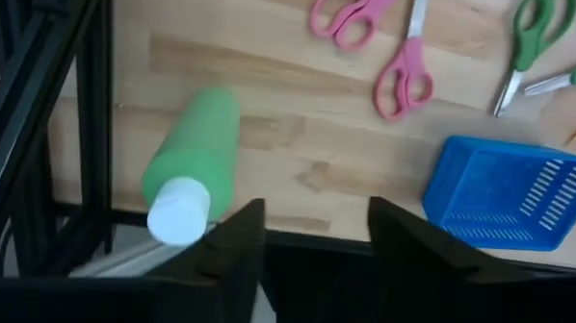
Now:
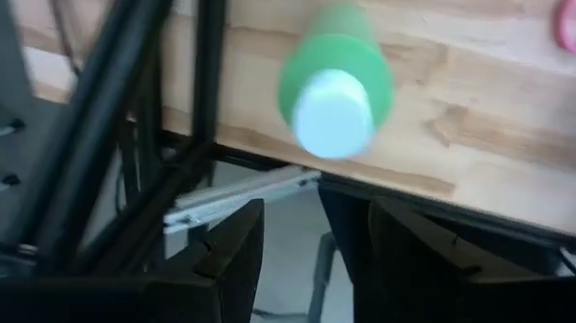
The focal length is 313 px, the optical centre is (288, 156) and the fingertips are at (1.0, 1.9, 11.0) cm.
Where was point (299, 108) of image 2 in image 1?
[151, 211]
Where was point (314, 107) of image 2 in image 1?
[162, 211]
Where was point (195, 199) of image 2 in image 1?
[90, 270]
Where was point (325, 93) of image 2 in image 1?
[170, 200]
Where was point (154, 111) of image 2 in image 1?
[42, 187]
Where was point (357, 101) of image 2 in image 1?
[195, 204]
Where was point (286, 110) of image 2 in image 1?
[148, 206]
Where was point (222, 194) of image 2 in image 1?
[118, 261]
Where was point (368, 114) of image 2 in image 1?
[207, 209]
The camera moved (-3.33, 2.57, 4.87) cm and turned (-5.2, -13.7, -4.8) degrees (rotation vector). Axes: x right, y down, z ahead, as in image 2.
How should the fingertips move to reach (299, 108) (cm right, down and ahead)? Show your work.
In image 1: (151, 211)
Lens distortion: small
With the camera's turn undone = (151, 211) rotated by (5.2, 13.7, 4.8) degrees = (231, 171)
Parallax in x = 231 - 299 = -68 px
Pixels from centre = 231 - 288 = -57 px
Depth = (focal length * move right - pixels from centre * move ahead) / parallax = (313 * (-3.33) - (-57) * 4.87) / (-68) = (-1042.29 - (-277.59)) / (-68) = -764.7 / (-68) = 11.2 cm
Right of the camera = (x - centre x) * depth / focal length = (299 - 288) * 11.2 / 313 = 0.4 cm
Down from the camera = (y - centre y) * depth / focal length = (108 - 156) * 11.2 / 313 = -1.7 cm
Offset = (right, down, depth) - fingertips = (0.4, -1.7, 11.2) - (1.0, 1.9, 11.0) = (-0.6, -3.6, 0.2) cm
If I closed now, would that point be between the fingertips? no
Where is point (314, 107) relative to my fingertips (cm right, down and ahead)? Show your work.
In image 1: (162, 211)
Lens distortion: small
With the camera's turn undone = (162, 211) rotated by (5.2, 13.7, 4.8) degrees = (241, 173)
Parallax in x = 241 - 314 = -73 px
Pixels from centre = 241 - 288 = -47 px
Depth = (focal length * move right - pixels from centre * move ahead) / parallax = (313 * (-3.33) - (-47) * 4.87) / (-73) = (-1042.29 - (-228.89)) / (-73) = -813.4 / (-73) = 11.1 cm
Right of the camera = (x - centre x) * depth / focal length = (314 - 288) * 11.1 / 313 = 0.9 cm
Down from the camera = (y - centre y) * depth / focal length = (107 - 156) * 11.1 / 313 = -1.7 cm
Offset = (right, down, depth) - fingertips = (0.9, -1.7, 11.1) - (1.0, 1.9, 11.0) = (-0.1, -3.6, 0.1) cm
If I closed now, would that point be between the fingertips? no
